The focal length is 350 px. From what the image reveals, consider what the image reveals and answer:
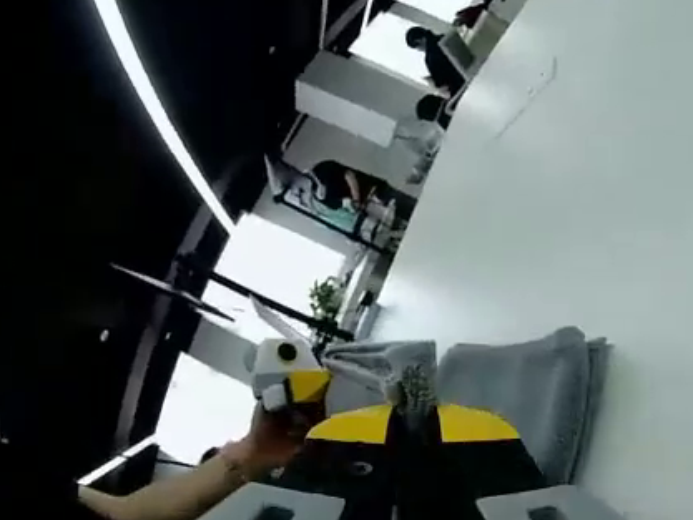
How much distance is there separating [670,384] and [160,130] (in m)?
2.834

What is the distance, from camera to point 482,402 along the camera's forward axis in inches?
8.68

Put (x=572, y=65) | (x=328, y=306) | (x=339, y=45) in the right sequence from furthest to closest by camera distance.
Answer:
(x=339, y=45) → (x=328, y=306) → (x=572, y=65)

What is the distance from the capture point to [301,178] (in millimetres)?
2064

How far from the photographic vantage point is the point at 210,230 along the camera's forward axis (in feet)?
14.381

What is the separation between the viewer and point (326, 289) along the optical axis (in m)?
3.407

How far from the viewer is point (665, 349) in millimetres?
96

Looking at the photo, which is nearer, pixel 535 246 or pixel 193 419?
pixel 535 246

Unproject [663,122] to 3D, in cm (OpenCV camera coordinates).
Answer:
(18.3, -8.2, 13.1)

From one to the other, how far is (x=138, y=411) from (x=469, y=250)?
492.9cm

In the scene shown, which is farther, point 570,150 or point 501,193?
point 501,193

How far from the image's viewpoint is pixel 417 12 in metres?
4.963

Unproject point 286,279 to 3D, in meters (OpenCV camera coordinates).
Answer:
(-0.801, 0.265, 4.641)

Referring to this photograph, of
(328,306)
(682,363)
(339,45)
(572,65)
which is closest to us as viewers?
(682,363)

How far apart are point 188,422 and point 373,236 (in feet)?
12.313

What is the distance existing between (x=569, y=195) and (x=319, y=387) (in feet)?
0.815

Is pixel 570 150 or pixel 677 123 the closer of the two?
pixel 677 123

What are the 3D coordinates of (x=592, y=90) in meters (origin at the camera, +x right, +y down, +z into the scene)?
(0.216, -0.155, 0.232)

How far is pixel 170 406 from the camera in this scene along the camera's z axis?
4108 millimetres

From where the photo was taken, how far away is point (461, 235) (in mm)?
479

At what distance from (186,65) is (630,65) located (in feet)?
10.517

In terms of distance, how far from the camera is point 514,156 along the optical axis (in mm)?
382

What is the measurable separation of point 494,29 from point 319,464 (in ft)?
10.336
